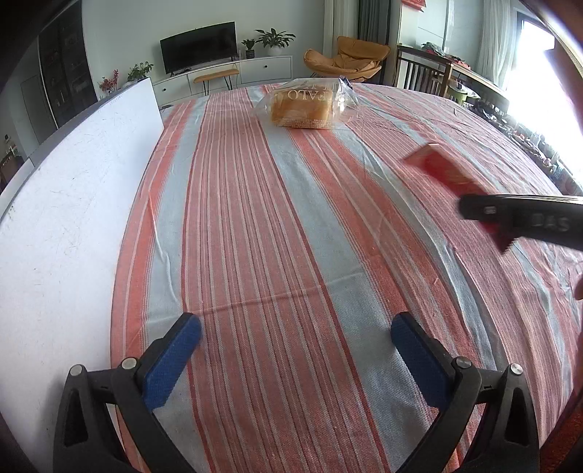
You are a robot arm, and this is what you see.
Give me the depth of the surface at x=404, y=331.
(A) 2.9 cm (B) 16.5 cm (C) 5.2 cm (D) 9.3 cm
(D) 9.3 cm
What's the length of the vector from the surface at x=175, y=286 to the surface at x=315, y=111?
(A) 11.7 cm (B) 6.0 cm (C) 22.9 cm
(C) 22.9 cm
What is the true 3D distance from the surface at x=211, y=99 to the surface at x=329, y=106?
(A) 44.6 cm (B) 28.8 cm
(B) 28.8 cm
